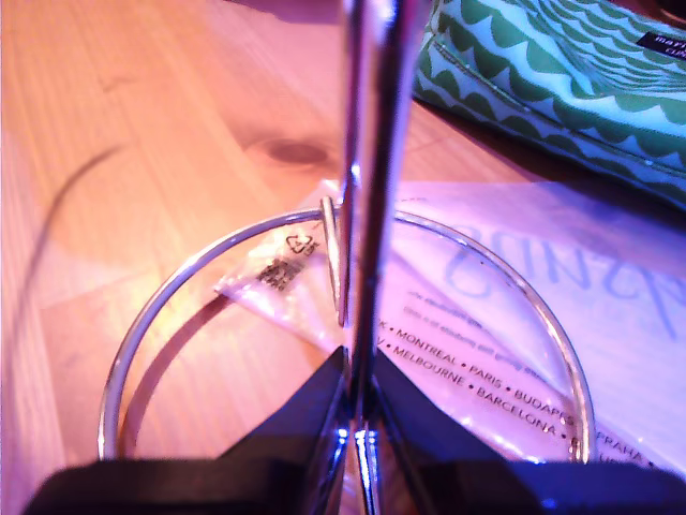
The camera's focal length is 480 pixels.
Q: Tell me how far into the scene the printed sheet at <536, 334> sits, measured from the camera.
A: 159 mm
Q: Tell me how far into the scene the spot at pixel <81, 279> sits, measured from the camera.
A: 174 mm
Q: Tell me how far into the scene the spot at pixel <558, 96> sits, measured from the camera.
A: 185 mm
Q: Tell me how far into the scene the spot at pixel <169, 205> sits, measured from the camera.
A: 200 mm
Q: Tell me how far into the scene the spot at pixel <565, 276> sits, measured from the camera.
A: 176 mm
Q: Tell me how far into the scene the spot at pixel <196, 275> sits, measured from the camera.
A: 175 mm
